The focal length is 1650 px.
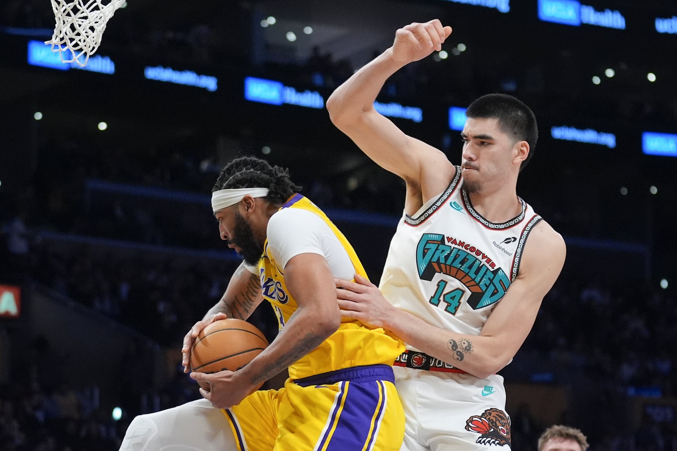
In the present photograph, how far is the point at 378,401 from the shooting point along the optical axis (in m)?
6.96

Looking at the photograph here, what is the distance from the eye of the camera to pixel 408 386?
775 cm

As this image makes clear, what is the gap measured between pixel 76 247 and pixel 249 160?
83.5 ft

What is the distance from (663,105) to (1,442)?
94.1 ft

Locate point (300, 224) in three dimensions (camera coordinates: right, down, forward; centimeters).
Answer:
(-16, 0, 682)

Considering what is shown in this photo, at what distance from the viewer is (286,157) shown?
4930 cm

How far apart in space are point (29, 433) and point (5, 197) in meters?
10.8

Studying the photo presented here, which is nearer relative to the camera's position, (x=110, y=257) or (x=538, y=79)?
(x=110, y=257)

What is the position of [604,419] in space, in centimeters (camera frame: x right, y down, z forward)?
(528, 386, 3279)

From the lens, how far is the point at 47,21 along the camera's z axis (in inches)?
1308

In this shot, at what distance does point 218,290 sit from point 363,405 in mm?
24849

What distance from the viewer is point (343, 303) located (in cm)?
696

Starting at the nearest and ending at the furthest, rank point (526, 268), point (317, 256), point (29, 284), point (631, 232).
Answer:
point (317, 256) < point (526, 268) < point (29, 284) < point (631, 232)

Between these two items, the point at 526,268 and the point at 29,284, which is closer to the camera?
the point at 526,268

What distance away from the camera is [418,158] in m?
8.05

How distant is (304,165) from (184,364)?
42901 mm

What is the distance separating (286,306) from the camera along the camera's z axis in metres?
7.29

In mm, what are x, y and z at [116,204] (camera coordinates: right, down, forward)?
(-4842, -467, 36129)

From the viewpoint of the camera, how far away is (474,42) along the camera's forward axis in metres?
49.1

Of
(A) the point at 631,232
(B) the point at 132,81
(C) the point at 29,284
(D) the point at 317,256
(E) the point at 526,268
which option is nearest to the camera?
(D) the point at 317,256

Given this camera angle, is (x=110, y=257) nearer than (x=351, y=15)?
Yes

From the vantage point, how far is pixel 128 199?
37149mm

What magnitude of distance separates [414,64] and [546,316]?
11.5m
